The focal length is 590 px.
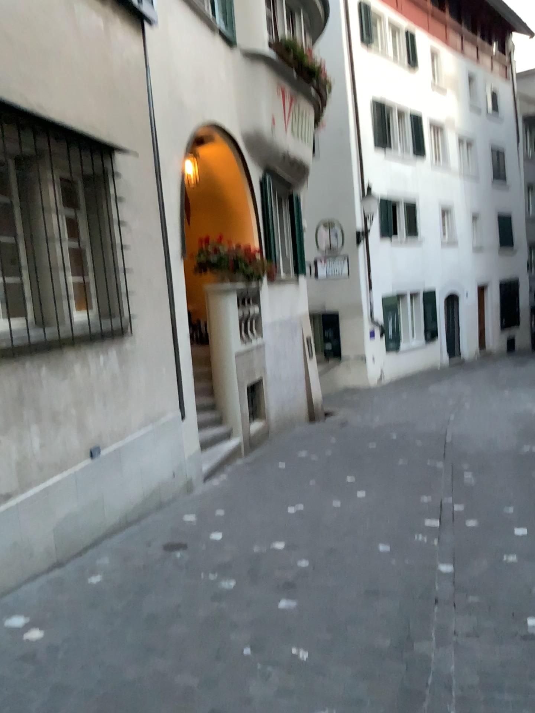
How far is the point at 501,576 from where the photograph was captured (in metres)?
3.61

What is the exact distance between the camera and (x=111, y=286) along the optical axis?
4.80m

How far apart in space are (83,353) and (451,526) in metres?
3.05

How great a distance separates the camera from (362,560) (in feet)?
13.1

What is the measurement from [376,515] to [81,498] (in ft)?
7.68

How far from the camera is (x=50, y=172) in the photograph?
157 inches

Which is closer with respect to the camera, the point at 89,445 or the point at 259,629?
the point at 259,629

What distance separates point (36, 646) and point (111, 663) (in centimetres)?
43

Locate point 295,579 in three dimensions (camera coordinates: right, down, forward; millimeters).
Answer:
(180, 1426, 3672)

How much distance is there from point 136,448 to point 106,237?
176 cm

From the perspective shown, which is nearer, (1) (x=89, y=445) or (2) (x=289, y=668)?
(2) (x=289, y=668)

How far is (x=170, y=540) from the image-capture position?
4426 millimetres

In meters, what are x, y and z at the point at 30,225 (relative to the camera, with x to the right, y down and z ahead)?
(-1.47, -0.77, 3.71)

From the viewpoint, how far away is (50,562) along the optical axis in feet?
12.5

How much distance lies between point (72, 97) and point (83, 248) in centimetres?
109

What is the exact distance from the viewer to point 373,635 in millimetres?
2934

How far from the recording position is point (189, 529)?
4676 mm

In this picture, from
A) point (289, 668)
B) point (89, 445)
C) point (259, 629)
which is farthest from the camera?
point (89, 445)

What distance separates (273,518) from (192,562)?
1074 mm

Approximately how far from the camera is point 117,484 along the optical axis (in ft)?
15.3

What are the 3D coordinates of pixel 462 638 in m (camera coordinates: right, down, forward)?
(0.95, 1.40, 2.87)

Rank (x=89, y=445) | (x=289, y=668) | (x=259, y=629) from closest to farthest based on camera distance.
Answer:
(x=289, y=668)
(x=259, y=629)
(x=89, y=445)
